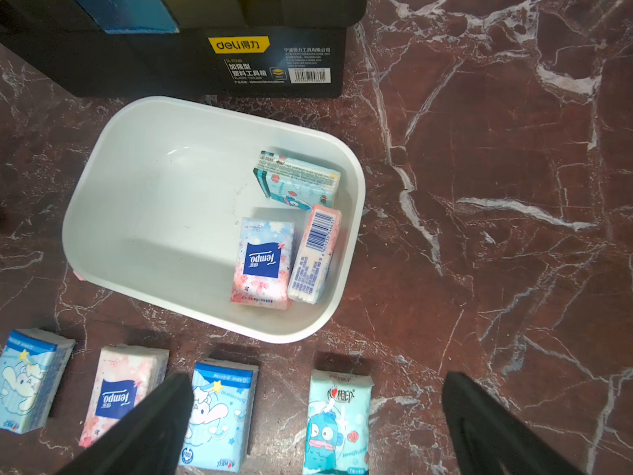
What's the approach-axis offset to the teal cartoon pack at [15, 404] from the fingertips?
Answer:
It's 8.4 centimeters.
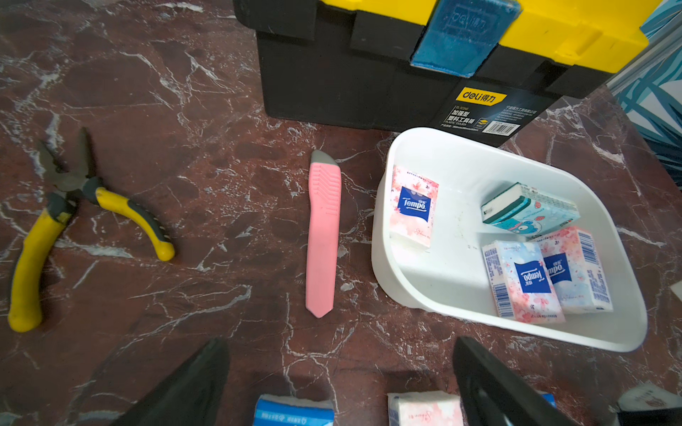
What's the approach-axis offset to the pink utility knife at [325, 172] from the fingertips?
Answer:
It's 17.9 centimeters.
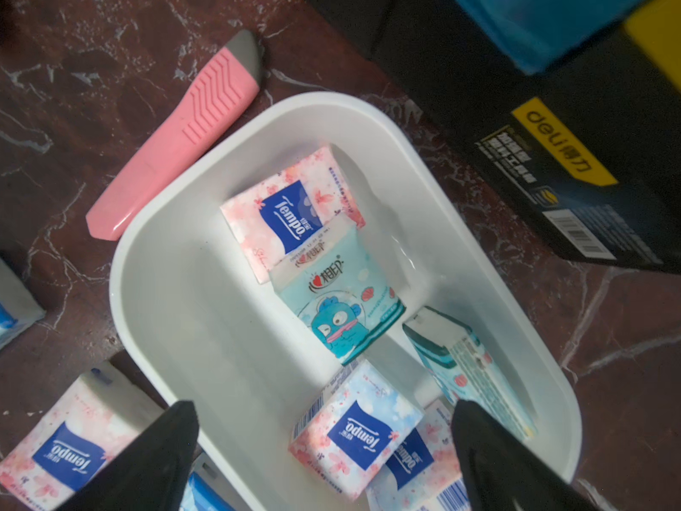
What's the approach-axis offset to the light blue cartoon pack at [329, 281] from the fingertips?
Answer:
It's 6.7 centimeters.
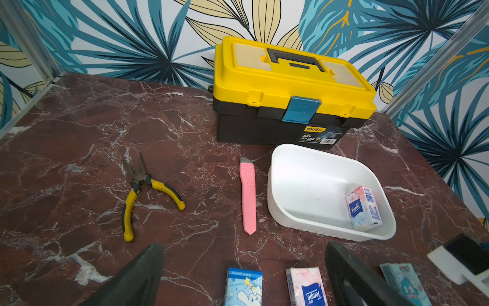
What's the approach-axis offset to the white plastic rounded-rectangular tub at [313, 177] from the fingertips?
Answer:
It's 28.7 centimeters.
